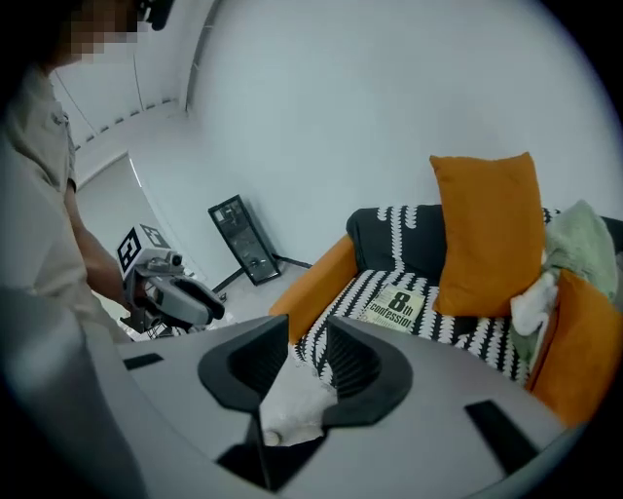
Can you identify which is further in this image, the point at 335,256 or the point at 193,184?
the point at 193,184

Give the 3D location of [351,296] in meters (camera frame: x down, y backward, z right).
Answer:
(0.230, -0.646, 0.192)

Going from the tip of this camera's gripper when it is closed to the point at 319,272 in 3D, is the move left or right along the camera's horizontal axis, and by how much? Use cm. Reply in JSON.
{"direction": "right", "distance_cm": 5.0}

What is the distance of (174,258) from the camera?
180mm

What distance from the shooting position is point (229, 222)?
4.819 ft

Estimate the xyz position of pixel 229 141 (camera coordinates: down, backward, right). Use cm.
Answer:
(-113.0, -127.5, -87.1)

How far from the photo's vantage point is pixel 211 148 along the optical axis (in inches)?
62.76

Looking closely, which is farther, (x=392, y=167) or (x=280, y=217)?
(x=280, y=217)

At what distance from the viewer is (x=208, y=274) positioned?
6.417ft

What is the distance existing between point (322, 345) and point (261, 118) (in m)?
1.42

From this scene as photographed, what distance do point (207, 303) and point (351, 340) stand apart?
221 mm

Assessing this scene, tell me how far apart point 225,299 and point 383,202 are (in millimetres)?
2108

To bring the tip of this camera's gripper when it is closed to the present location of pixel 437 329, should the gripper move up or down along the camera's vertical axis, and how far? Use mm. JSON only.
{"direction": "down", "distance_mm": 216}

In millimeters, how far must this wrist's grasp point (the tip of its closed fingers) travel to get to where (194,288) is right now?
193

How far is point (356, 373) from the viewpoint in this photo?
6.4 centimetres

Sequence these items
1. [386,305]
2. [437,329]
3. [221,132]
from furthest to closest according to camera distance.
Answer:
[221,132], [386,305], [437,329]

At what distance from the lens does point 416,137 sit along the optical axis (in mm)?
407

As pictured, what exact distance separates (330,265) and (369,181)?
0.44 metres

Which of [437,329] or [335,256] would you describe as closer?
[437,329]

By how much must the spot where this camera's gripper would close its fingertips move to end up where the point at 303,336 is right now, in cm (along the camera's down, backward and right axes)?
(33.9, -47.8, -2.3)

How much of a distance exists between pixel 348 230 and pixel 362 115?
0.57 metres

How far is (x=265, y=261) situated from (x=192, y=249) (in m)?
1.15

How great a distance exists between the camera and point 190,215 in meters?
1.70

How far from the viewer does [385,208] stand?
650mm

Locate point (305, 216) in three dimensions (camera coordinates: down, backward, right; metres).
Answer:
(-0.230, -1.119, -0.038)

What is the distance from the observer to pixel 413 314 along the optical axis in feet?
1.36

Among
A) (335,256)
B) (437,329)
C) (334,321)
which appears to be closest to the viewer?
(334,321)
